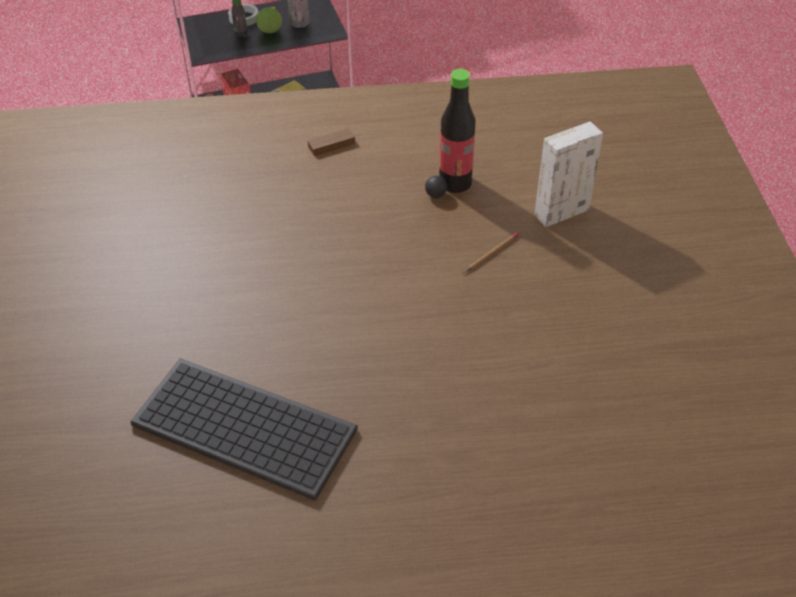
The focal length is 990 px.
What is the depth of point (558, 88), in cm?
198.4
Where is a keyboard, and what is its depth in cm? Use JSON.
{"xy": [246, 428], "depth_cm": 141.0}
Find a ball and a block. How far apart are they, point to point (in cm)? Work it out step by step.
Ball: at (435, 186), depth ≈ 173.3 cm
Block: at (331, 142), depth ≈ 184.6 cm
Offset across the image ≈ 21.4 cm
Depth offset = 184.6 - 173.3 = 11.3 cm
Straight-line distance = √(offset across the image² + depth offset²) = √(21.4² + 11.3²) = 24.2 cm
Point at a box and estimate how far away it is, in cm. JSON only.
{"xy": [567, 173], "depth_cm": 163.9}
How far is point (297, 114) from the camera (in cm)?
193.3
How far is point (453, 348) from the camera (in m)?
1.526
